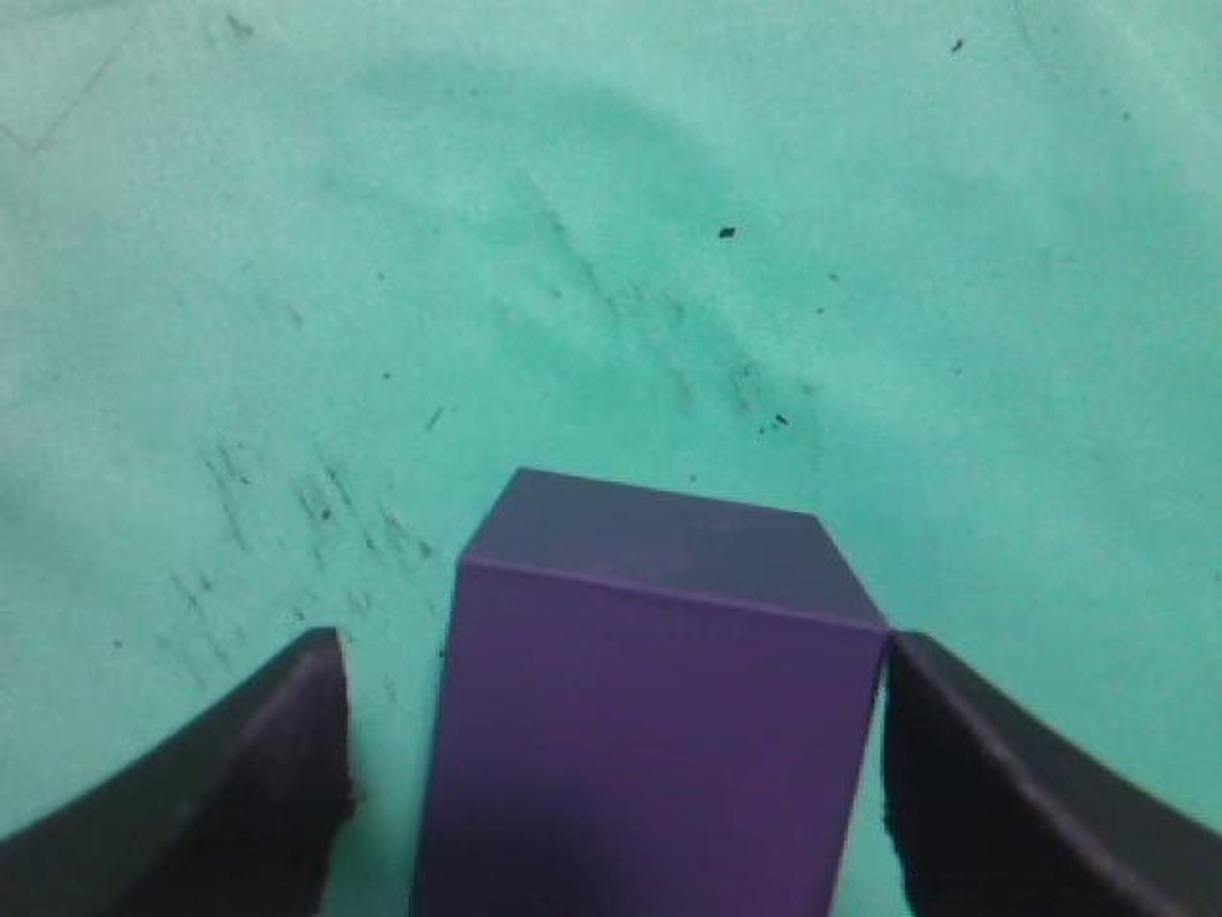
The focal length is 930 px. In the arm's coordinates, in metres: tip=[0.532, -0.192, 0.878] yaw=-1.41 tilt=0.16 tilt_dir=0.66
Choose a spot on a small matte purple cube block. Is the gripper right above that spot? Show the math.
Small matte purple cube block: at (650, 726)
Where the gripper would land: (606, 621)
Gap right in the picture ≈ 0.005 m
Gap up in the picture ≈ -0.012 m
Picture right, in the arm's axes = (cos(yaw), sin(yaw)) = (cos(-1.41), sin(-1.41)) = (0.160, -0.987)
Picture up, in the arm's axes = (-sin(yaw), cos(yaw)) = (0.987, 0.160)
Move = gap right · picture right + gap up · picture up = 0.005 · (0.160, -0.987) + (-0.012) · (0.987, 0.160) = (-0.011, -0.007) m
Goal = tip + move = (0.532, -0.192) + (-0.011, -0.007) = (0.521, -0.199) m
Distance to move = √((-0.011)² + (-0.007)²) = 0.013 m
Lined up (within 0.02 m)? 0.013 < 0.02, so yes
